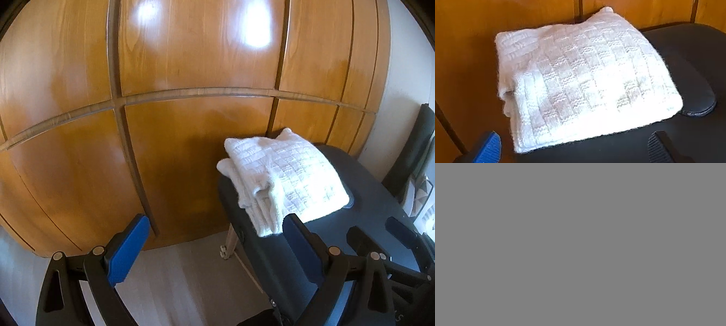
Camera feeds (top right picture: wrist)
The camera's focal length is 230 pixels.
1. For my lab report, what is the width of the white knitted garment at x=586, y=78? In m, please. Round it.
Best guess: 0.27 m.
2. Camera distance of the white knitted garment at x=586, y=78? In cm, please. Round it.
33 cm or so.
